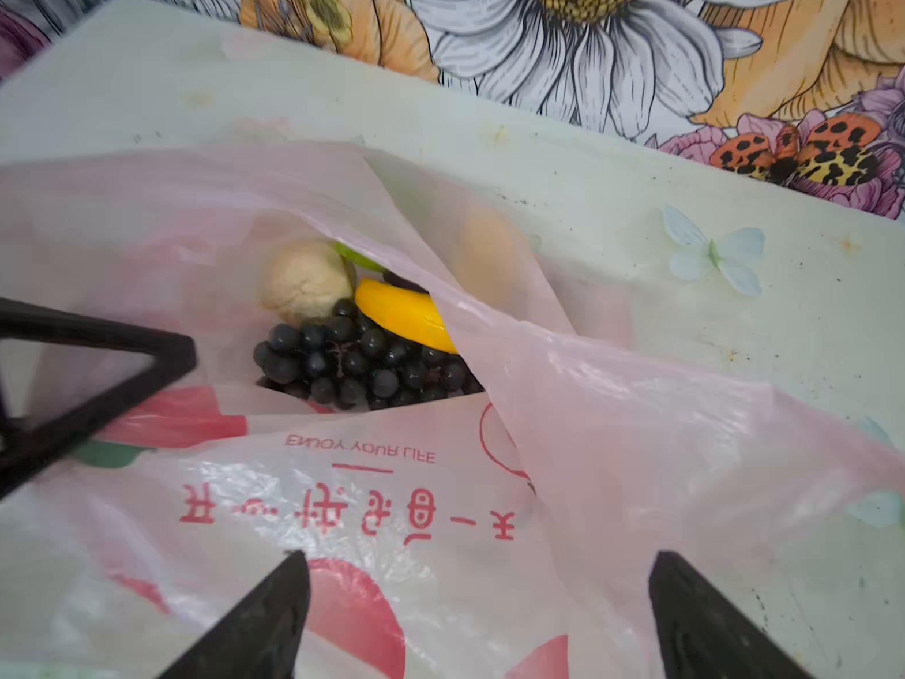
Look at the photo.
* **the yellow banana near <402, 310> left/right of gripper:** Left.
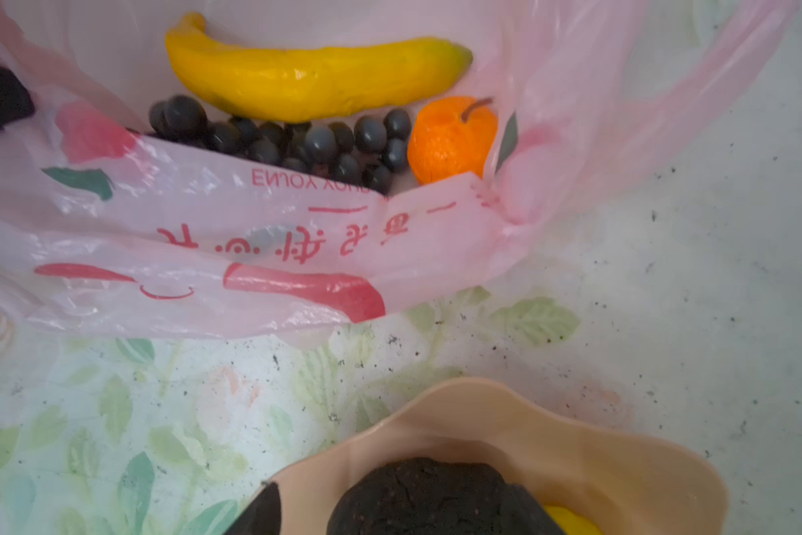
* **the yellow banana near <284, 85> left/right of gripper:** Left.
